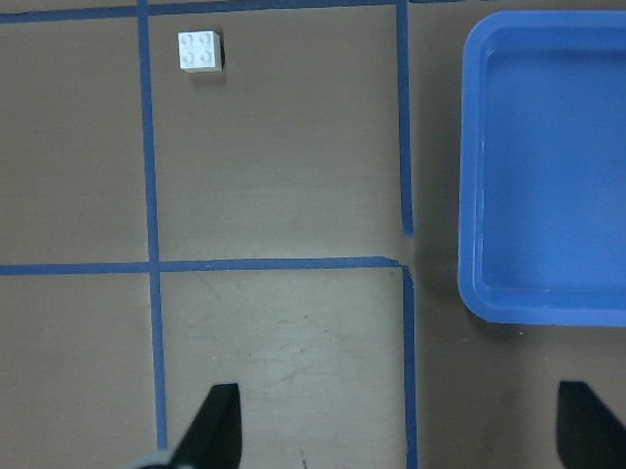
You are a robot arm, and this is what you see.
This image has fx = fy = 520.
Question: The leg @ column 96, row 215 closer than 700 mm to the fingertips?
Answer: No leg in view, so I can't say.

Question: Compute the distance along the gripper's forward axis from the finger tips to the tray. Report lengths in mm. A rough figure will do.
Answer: Approximately 311 mm

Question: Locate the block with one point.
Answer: column 199, row 50

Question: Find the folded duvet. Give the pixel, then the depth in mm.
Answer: I don't see a folded duvet.

